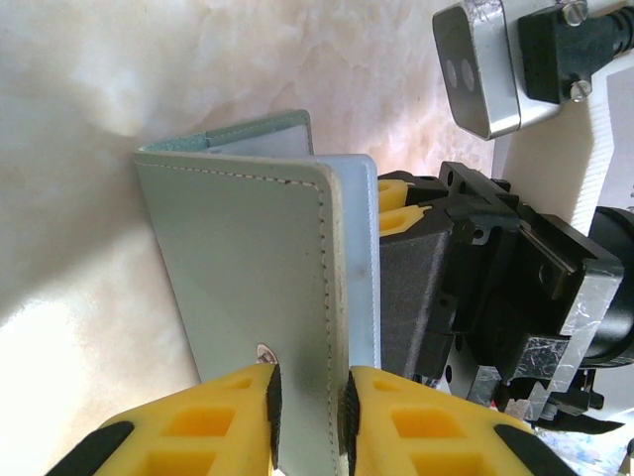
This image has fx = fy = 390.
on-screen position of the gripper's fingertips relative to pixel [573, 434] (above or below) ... above
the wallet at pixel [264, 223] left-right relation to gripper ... left
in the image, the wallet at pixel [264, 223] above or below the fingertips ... above
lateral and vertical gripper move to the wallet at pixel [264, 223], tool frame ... left 11 mm and up 38 mm
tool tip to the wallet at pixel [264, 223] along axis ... 8 mm
